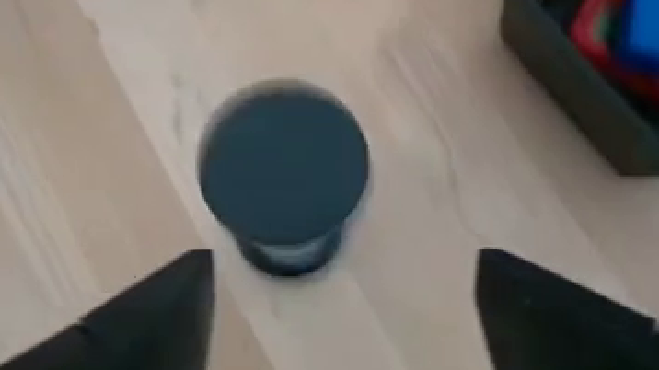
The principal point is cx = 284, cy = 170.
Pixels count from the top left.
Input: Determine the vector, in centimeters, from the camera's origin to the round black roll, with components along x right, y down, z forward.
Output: (0.0, -0.6, 16.1)
